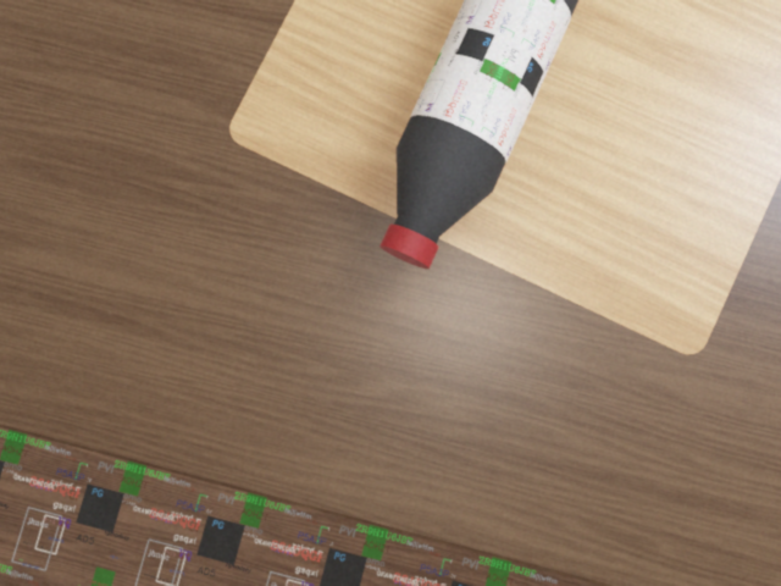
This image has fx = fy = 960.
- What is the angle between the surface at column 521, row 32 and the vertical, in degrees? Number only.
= 69
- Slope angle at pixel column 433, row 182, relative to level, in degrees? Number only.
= 25
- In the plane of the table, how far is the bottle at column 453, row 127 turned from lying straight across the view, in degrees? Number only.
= 65
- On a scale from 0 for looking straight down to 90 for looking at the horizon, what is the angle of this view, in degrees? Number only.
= 9
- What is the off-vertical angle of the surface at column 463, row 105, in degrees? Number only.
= 87
